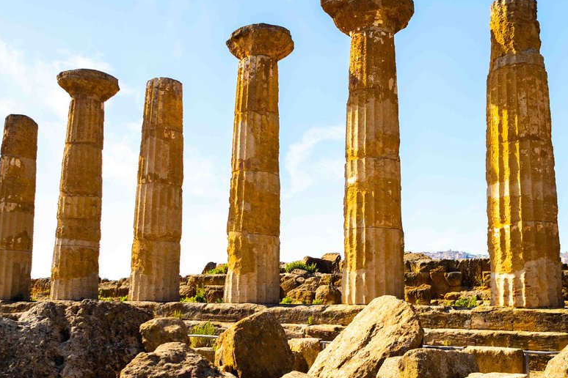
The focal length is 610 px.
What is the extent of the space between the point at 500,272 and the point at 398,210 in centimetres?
227

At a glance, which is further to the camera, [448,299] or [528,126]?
[448,299]

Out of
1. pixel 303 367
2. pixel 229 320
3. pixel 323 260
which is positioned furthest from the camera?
pixel 323 260

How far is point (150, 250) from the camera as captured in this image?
47.7 ft

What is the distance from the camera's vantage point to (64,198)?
1648 cm

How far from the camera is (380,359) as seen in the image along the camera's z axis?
618 centimetres

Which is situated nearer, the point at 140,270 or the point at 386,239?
the point at 386,239

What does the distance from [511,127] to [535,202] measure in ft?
4.50

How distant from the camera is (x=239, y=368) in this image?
18.6 ft

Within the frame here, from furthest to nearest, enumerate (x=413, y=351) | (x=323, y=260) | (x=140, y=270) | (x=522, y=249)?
(x=323, y=260) → (x=140, y=270) → (x=522, y=249) → (x=413, y=351)

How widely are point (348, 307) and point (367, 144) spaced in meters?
3.11

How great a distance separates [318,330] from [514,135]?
4.75 metres

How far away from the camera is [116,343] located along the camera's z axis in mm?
6283

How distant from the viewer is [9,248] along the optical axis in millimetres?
18168

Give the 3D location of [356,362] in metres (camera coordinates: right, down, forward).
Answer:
(0.76, 1.83, 6.33)

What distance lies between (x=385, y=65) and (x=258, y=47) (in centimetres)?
309

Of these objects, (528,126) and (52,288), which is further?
(52,288)

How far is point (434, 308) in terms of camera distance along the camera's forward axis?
1020cm

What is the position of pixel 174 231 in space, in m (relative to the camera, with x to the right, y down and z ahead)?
(-2.64, 1.02, 14.89)

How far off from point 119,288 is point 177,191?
700 centimetres

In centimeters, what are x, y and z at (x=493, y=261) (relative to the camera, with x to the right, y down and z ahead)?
(358, 123, 1030)

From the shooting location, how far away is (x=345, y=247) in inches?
456

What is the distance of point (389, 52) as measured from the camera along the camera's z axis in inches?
478
